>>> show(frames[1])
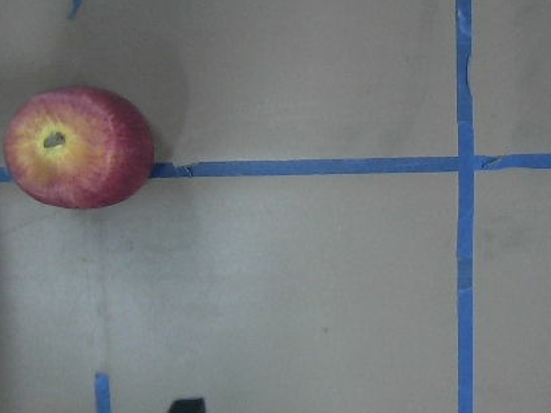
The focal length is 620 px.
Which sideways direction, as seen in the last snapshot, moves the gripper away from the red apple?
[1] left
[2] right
2
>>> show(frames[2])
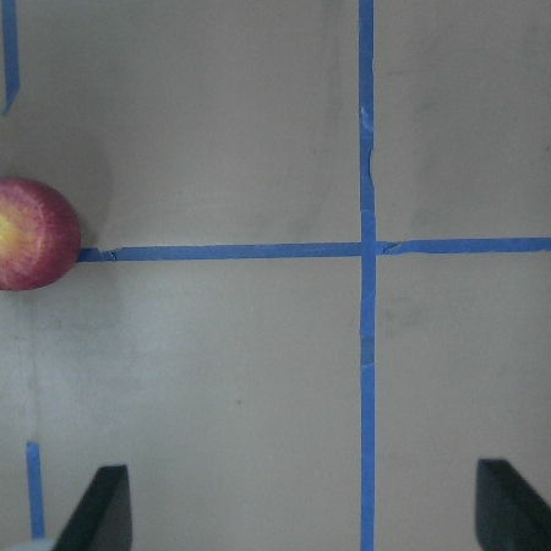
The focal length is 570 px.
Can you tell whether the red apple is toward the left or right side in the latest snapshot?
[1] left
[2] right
1
